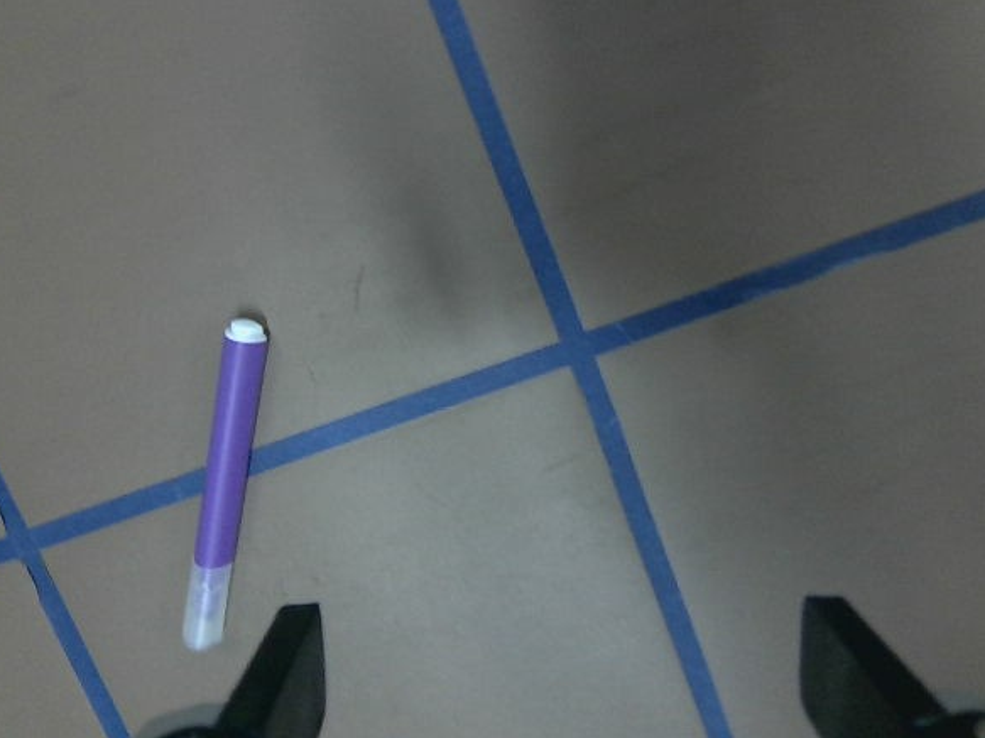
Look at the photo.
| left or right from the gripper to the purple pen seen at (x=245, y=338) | Left |
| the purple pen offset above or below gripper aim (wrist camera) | 1.6 inches up |
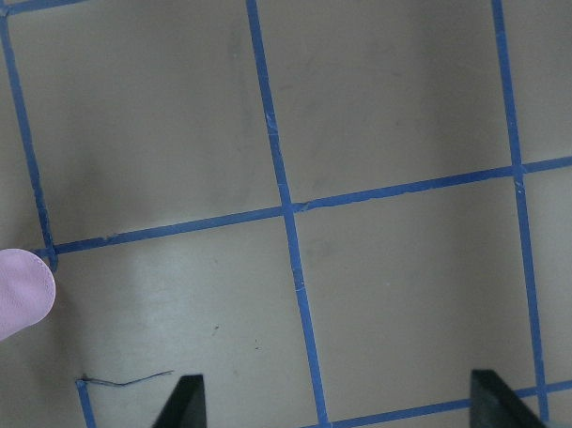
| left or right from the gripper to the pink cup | Left |
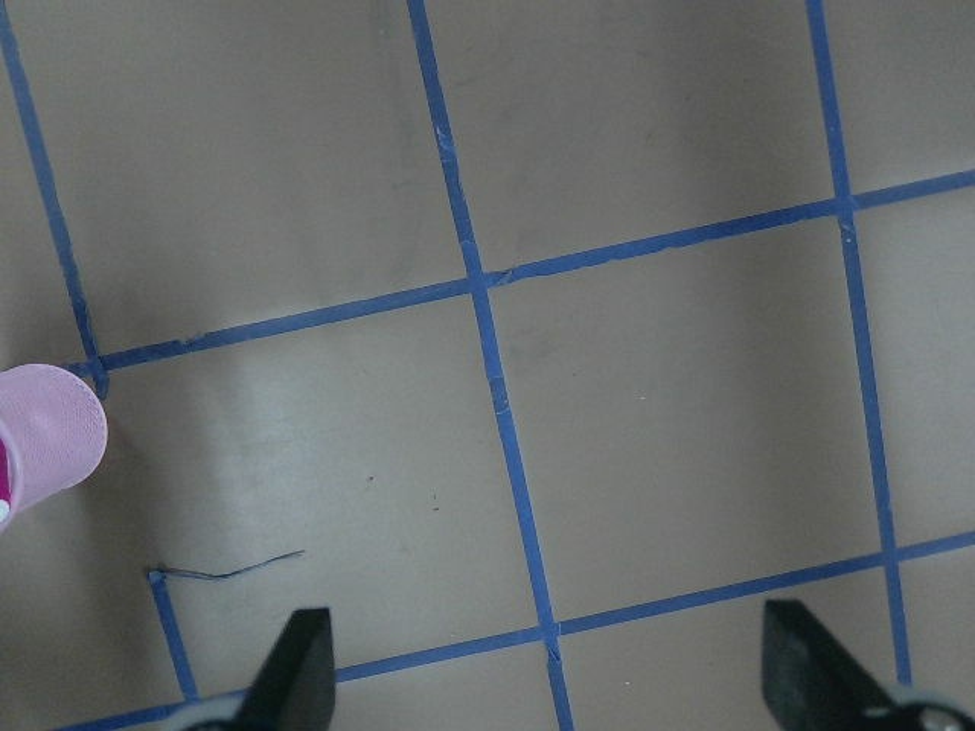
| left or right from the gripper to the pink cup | Left |
